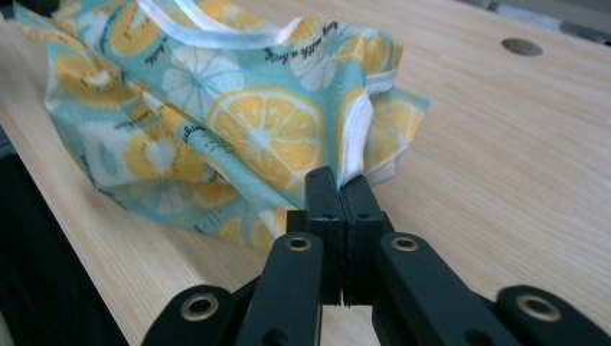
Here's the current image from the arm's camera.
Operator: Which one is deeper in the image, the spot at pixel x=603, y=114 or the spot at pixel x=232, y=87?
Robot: The spot at pixel x=603, y=114
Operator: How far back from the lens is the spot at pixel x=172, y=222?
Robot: About 0.209 metres
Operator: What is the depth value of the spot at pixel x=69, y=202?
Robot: About 0.225 metres
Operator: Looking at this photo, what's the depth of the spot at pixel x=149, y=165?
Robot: About 0.176 metres
